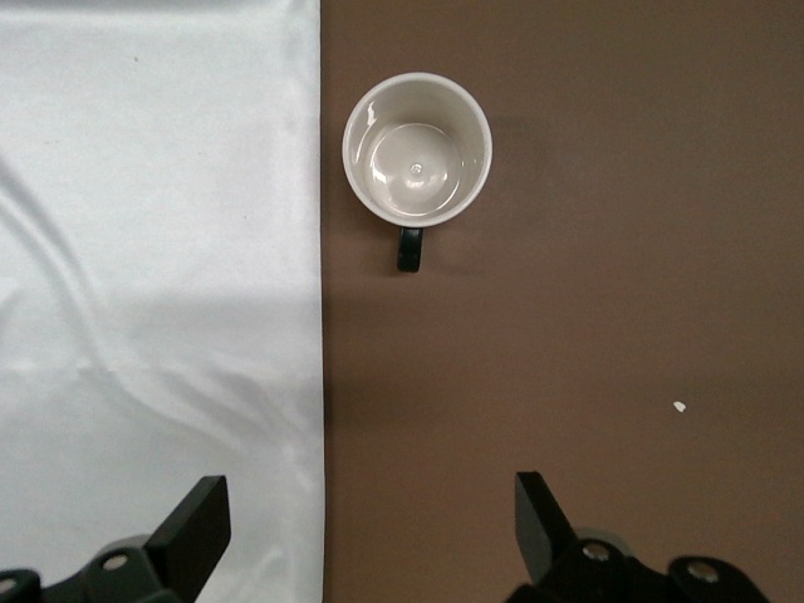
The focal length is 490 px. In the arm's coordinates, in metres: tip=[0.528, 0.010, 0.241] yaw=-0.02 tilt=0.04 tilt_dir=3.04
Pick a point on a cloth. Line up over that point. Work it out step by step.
Cloth: at (160, 258)
Where the gripper would land: (401, 341)
Gap right in the picture ≈ -0.199 m
Gap up in the picture ≈ 0.071 m
Picture right, in the arm's axes = (cos(yaw), sin(yaw)) = (cos(-0.02), sin(-0.02)) = (1.000, -0.020)
Picture up, in the arm's axes = (-sin(yaw), cos(yaw)) = (0.020, 1.000)
Move = gap right * picture right + gap up * picture up = -0.199 * (1.000, -0.020) + 0.071 * (0.020, 1.000) = (-0.198, 0.075) m
New position = tip + move = (0.528, 0.010) + (-0.198, 0.075) = (0.330, 0.085) m
Distance to move = sqrt((-0.198)^2 + 0.075^2) = 0.212 m
Lined up already (within 0.02 m)? 0.212 >= 0.02, so no
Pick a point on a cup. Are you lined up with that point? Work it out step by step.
Cup: at (417, 135)
Where the gripper would land: (401, 341)
Gap right in the picture ≈ 0.015 m
Gap up in the picture ≈ 0.166 m
Picture right, in the arm's axes = (cos(yaw), sin(yaw)) = (cos(-0.02), sin(-0.02)) = (1.000, -0.020)
Picture up, in the arm's axes = (-sin(yaw), cos(yaw)) = (0.020, 1.000)
Move = gap right * picture right + gap up * picture up = 0.015 * (1.000, -0.020) + 0.166 * (0.020, 1.000) = (0.018, 0.166) m
New position = tip + move = (0.528, 0.010) + (0.018, 0.166) = (0.546, 0.176) m
Distance to move = sqrt(0.018^2 + 0.166^2) = 0.167 m
Lined up (within 0.02 m)? 0.167 >= 0.02, so no
